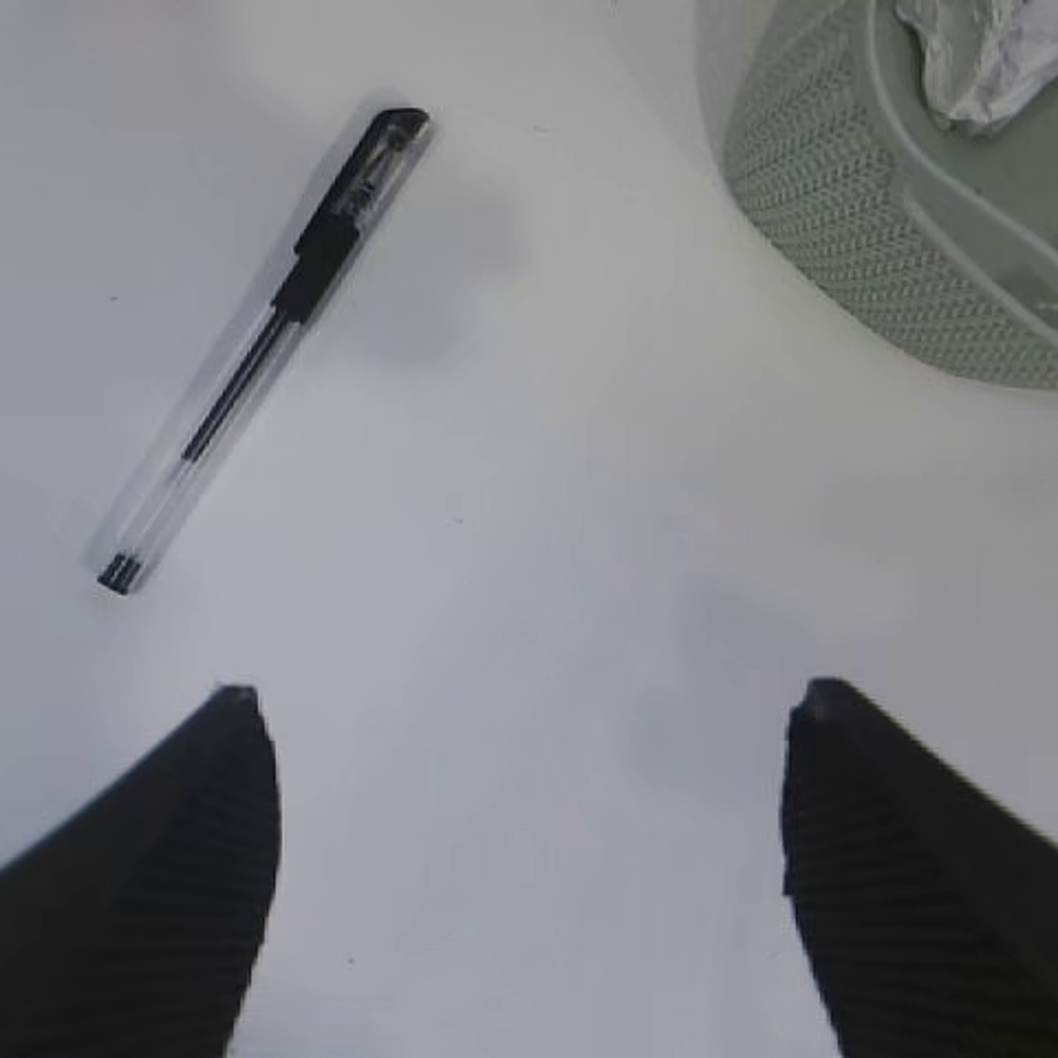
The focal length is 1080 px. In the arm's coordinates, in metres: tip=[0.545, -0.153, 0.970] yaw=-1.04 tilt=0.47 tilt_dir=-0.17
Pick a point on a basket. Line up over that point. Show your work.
Basket: at (931, 243)
Where the gripper would land: (306, 534)
Gap right in the image ≈ 0.145 m
Gap up in the image ≈ 0.074 m
Image right, in the arm's axes = (cos(yaw), sin(yaw)) = (cos(-1.04), sin(-1.04)) = (0.506, -0.862)
Image up, in the arm's axes = (-sin(yaw), cos(yaw)) = (0.862, 0.506)
Move = gap right × image right + gap up × image up = 0.145 × (0.506, -0.862) + 0.074 × (0.862, 0.506) = (0.137, -0.088) m
Target = tip + move = (0.545, -0.153) + (0.137, -0.088) = (0.682, -0.241) m
Length of the move = √(0.137² + (-0.088)²) = 0.163 m
Already lined up (within 0.02 m)? 0.163 ≥ 0.02, so no
